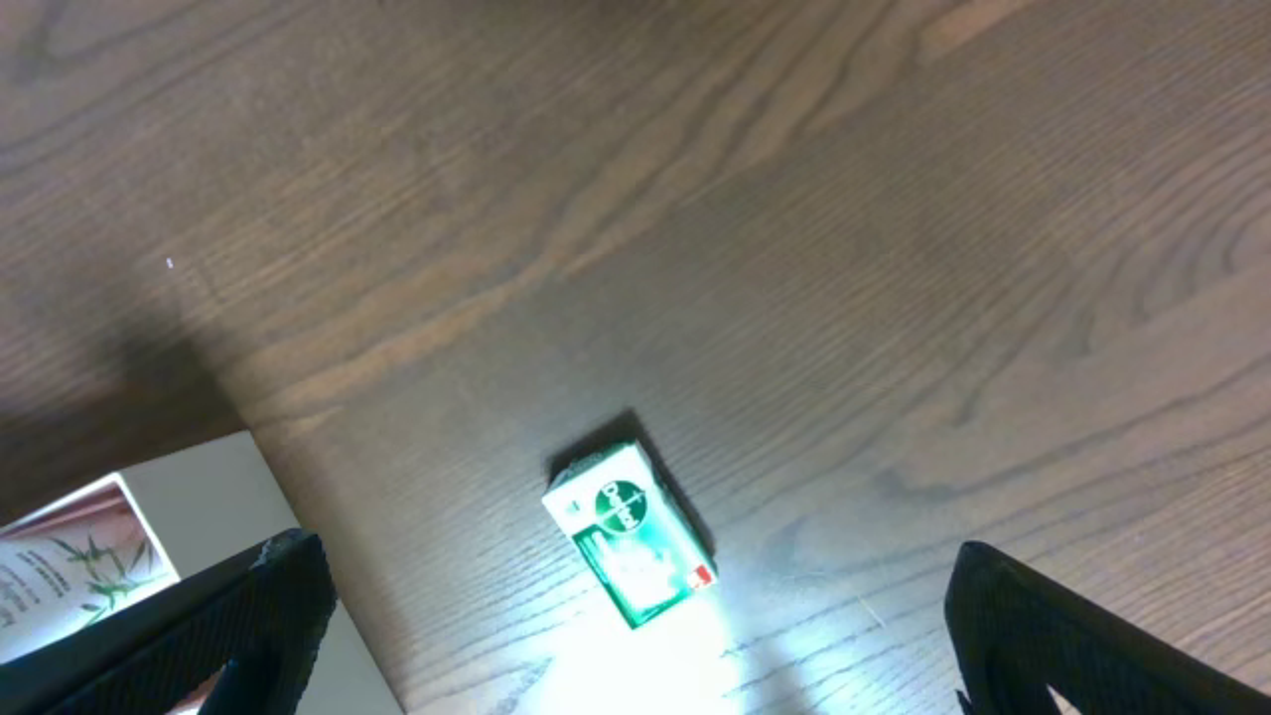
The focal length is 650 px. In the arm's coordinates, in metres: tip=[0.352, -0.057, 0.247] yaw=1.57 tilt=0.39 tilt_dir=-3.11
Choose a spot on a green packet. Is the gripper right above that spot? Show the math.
Green packet: pixel (610, 505)
Spot straight below the gripper: (638, 401)
Error right in the picture: about -0.014 m
Error up in the picture: about -0.050 m
Picture right, in the arm's axes = (cos(yaw), sin(yaw)) = (cos(1.57), sin(1.57)) = (0.001, 1.000)
Picture up, in the arm's axes = (-sin(yaw), cos(yaw)) = (-1.000, 0.001)
Move = error right * picture right + error up * picture up = -0.014 * (0.001, 1.000) + (-0.050) * (-1.000, 0.001) = (0.050, -0.014) m
Target = tip + move = (0.352, -0.057) + (0.050, -0.014) = (0.402, -0.071) m
Distance to move = sqrt(0.050^2 + (-0.014)^2) = 0.052 m
Lined up (within 0.02 m)? 0.052 >= 0.02, so no
